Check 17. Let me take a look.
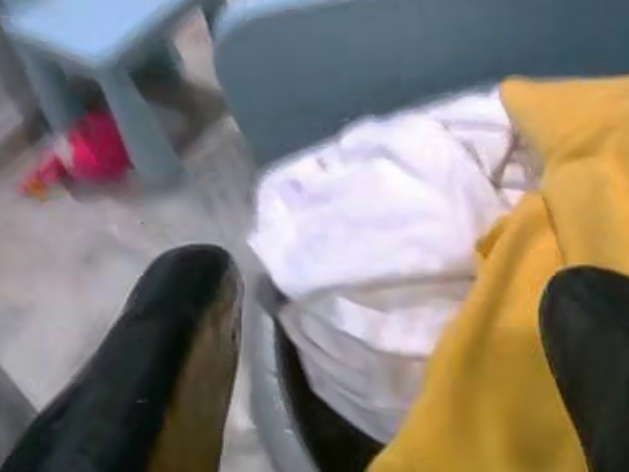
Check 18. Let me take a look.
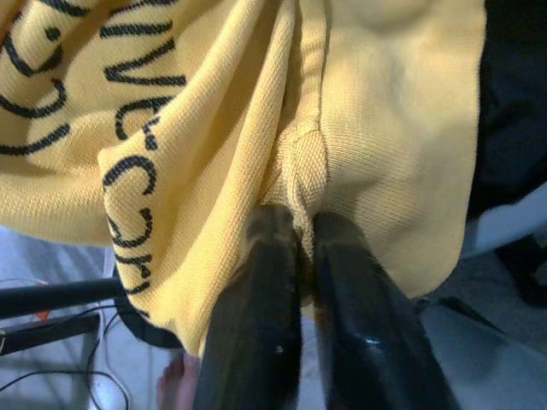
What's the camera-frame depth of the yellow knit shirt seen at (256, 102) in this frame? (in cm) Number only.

9.9

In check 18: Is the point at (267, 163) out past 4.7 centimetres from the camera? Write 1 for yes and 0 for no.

1

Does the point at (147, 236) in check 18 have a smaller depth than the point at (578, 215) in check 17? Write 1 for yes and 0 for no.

1

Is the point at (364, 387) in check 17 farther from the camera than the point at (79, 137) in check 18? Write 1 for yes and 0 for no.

1

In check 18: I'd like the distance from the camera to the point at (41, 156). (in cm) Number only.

10.4

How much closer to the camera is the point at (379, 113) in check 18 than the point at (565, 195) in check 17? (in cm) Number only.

10.9

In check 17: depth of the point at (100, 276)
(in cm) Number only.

110.7

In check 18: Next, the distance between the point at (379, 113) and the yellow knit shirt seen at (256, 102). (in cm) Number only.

3.7

